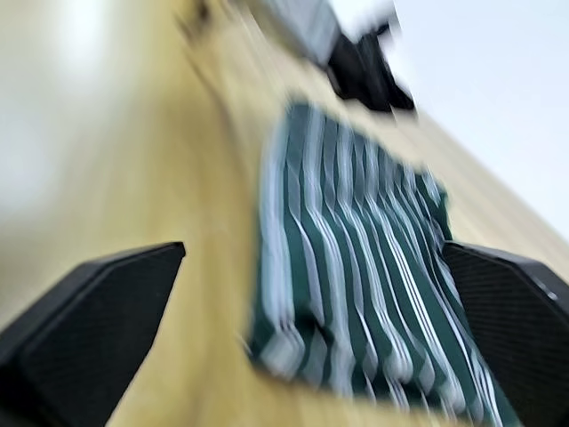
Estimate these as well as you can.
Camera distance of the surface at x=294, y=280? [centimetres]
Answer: About 18.1 cm from the camera.
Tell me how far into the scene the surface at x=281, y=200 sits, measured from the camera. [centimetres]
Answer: Maybe 22.7 cm.
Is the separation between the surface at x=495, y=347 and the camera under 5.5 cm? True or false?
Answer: False.
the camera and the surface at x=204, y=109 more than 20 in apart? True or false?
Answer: False.
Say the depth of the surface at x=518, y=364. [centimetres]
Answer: 6.1 cm.
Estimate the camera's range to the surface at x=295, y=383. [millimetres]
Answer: It's about 148 mm away.
